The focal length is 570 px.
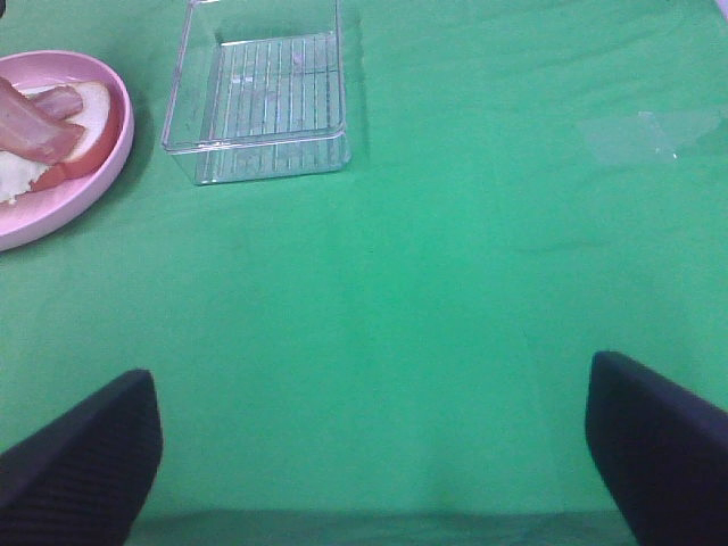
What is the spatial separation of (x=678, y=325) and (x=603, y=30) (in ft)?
0.91

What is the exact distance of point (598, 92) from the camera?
17.79 inches

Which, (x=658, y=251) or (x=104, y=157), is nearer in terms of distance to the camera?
(x=658, y=251)

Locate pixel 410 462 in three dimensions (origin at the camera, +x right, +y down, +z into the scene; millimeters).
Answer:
(25, 116, 316)

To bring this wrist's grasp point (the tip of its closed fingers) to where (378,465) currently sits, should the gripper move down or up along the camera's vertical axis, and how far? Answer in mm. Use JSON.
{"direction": "down", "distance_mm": 87}

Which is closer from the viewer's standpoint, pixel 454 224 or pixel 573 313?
pixel 573 313

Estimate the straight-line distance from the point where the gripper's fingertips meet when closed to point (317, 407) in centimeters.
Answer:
22.6

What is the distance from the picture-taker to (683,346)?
1.101 ft

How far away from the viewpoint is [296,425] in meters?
0.33

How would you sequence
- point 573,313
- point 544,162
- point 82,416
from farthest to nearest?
point 544,162
point 573,313
point 82,416

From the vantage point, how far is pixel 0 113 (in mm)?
412

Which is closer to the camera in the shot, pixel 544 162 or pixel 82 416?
pixel 82 416

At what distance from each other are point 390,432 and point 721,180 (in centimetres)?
28.6

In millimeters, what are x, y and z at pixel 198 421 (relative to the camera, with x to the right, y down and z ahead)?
(-98, 100, 340)

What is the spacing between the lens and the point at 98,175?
419 millimetres

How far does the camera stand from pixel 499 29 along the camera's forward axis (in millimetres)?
505

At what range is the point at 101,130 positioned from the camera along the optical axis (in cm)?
44.2

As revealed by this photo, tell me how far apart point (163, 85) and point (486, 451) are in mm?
403

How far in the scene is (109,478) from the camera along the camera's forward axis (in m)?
0.10

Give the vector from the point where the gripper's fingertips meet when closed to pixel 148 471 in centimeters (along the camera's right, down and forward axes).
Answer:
(-4.3, 1.2, -0.7)

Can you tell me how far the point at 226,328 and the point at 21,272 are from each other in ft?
0.54

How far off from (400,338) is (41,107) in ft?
1.11

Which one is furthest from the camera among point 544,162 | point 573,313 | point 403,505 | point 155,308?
point 544,162

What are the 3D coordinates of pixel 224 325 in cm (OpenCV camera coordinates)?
(-9.1, 4.8, 37.2)

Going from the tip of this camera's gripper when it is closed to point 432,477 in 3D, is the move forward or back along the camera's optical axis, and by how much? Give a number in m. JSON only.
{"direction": "forward", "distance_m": 0.190}

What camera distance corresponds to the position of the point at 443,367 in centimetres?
34.2

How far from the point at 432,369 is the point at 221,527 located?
0.477 ft
